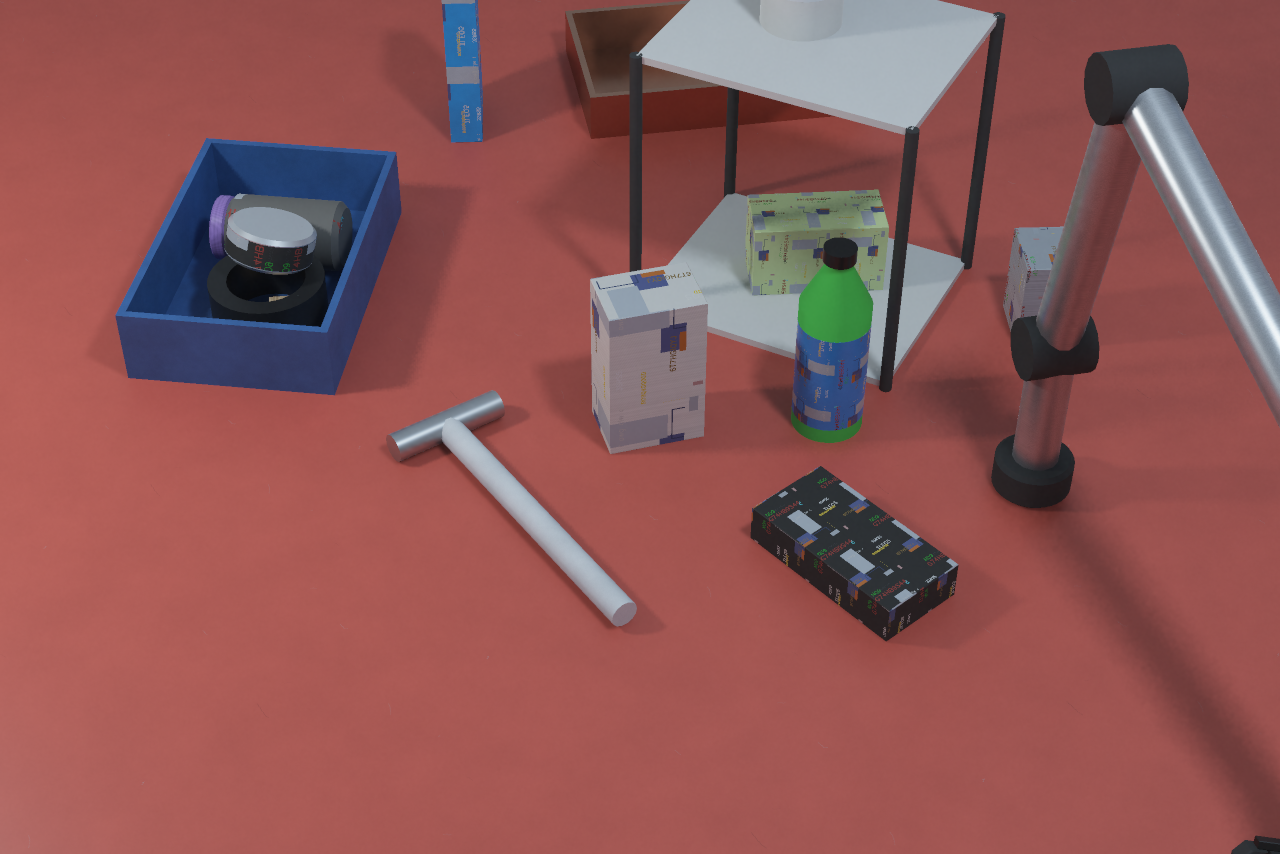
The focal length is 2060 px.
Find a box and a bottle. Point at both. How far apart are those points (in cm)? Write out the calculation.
Box: pixel (854, 552), depth ≈ 172.7 cm
Bottle: pixel (832, 348), depth ≈ 181.4 cm
Gap in the image plane ≈ 17.4 cm
Depth gap = 181.4 − 172.7 = 8.7 cm
Straight-line distance = √(gap in the image plane² + depth gap²) = √(17.4² + 8.7²) = 19.5 cm
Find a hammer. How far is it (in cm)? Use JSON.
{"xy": [511, 495], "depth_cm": 179.7}
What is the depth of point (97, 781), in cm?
158.8
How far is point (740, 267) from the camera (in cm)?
207.7
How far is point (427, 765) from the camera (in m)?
1.600
